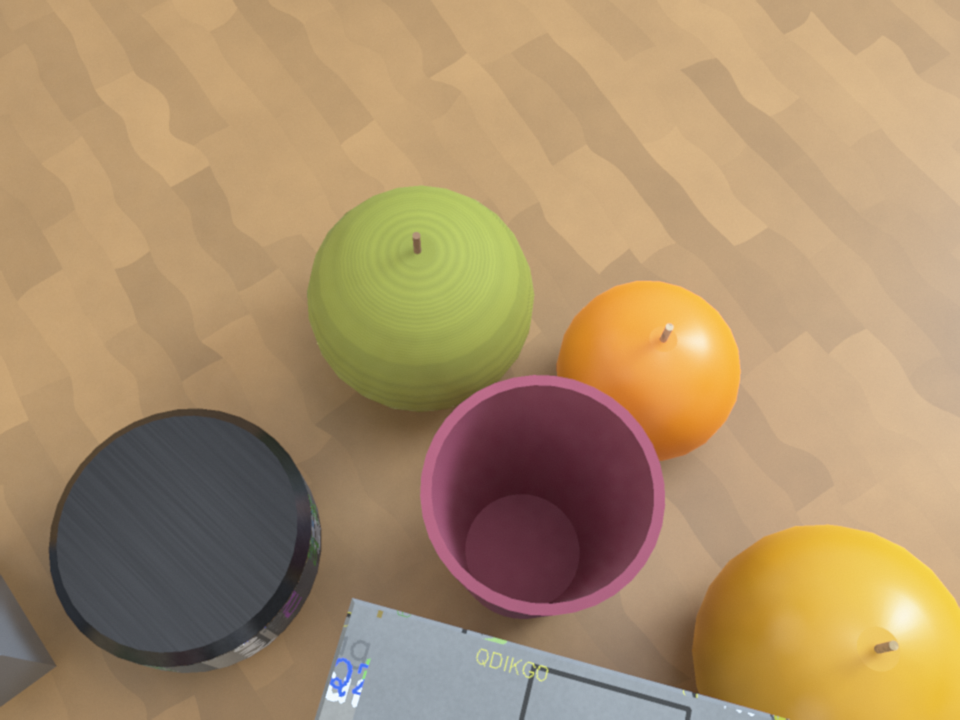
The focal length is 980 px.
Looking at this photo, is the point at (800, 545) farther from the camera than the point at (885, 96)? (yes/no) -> no
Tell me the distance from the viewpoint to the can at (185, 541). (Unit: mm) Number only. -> 317
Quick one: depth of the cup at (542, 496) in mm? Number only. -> 354
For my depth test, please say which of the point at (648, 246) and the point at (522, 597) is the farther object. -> point at (648, 246)
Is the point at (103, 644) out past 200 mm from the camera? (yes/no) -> yes
